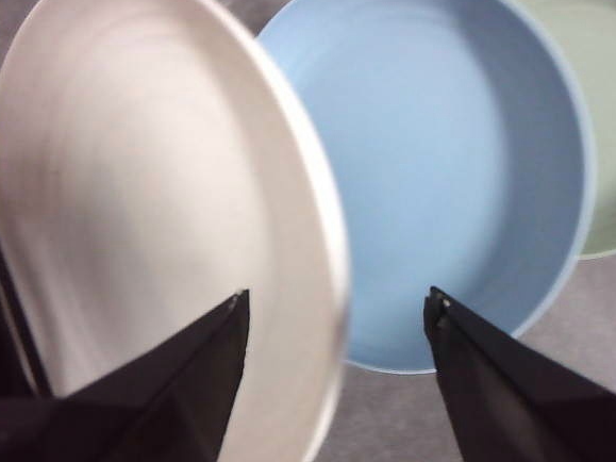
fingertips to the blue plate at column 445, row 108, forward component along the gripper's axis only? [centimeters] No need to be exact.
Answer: 14
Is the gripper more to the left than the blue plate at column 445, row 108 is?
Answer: yep
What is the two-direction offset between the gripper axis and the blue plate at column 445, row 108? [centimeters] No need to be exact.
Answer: 5 right, 3 up
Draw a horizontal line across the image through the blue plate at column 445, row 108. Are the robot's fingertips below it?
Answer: yep
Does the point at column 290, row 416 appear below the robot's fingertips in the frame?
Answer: yep
